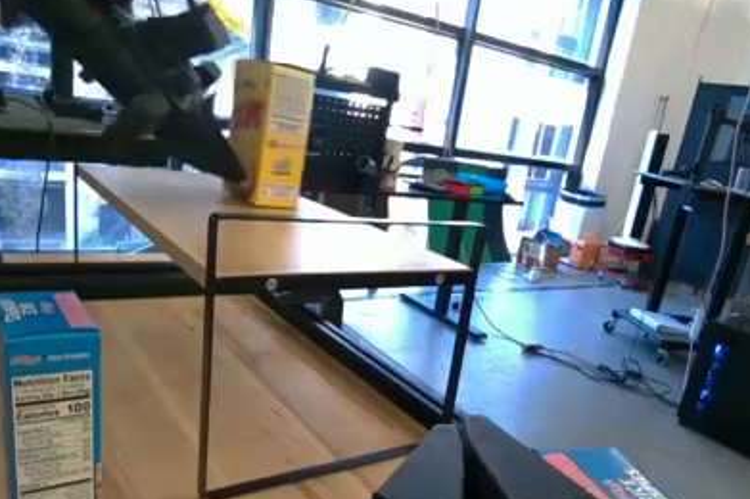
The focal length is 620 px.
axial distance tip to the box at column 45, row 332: 19 centimetres
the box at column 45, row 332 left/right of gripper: left
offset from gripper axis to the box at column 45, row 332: 19 centimetres left, then 5 centimetres down
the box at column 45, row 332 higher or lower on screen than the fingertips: higher
